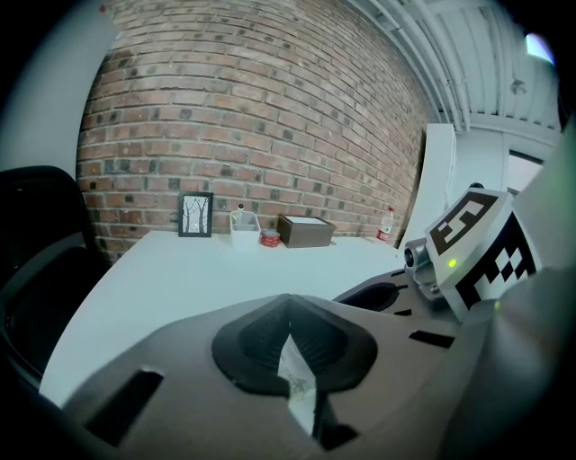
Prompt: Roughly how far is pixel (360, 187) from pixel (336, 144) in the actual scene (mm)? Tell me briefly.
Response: About 286 mm.

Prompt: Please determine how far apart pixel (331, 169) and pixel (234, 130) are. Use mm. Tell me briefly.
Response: It's about 431 mm.

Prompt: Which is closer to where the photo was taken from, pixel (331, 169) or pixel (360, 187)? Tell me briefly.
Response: Pixel (331, 169), it seems.

